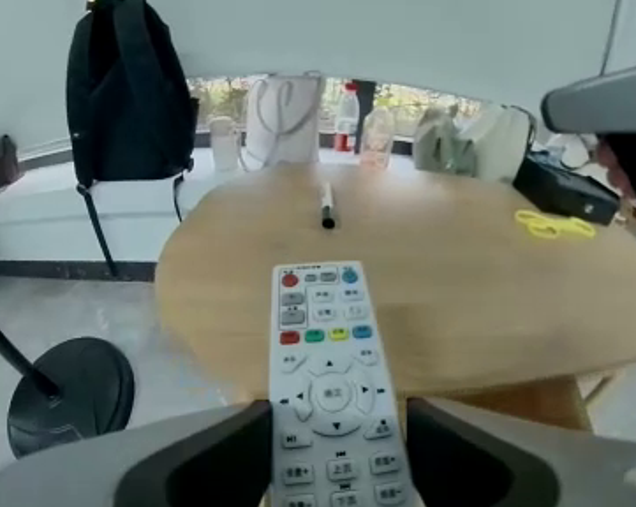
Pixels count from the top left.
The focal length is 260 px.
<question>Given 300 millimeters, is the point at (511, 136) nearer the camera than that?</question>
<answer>No</answer>
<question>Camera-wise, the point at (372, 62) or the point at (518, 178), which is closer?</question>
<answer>The point at (518, 178)</answer>
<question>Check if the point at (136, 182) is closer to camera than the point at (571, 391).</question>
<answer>No</answer>
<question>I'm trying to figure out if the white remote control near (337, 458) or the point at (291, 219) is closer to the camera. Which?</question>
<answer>The white remote control near (337, 458)</answer>
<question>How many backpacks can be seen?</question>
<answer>There is one backpack.</answer>
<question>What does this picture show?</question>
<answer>A gripper holds a white remote control over a wooden table with a marker and yellow-handled scissors on it, with bags and bottles near a window behind.</answer>
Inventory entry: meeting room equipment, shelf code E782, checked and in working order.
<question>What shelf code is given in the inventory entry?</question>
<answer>E782</answer>
